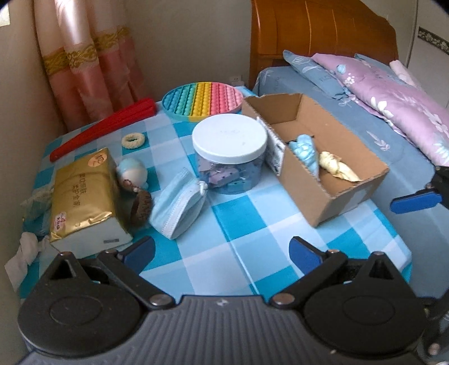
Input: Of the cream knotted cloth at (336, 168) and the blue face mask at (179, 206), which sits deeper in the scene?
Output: The cream knotted cloth sits farther back.
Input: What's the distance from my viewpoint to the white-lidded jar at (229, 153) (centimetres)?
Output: 24.3 cm.
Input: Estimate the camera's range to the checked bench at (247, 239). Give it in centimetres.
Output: Looks like 24.6 cm.
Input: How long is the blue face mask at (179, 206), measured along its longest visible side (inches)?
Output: Probably 3.2 in.
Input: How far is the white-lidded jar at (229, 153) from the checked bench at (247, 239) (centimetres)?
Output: Straight line: 10.5 cm.
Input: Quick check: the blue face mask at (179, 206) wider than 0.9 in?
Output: Yes
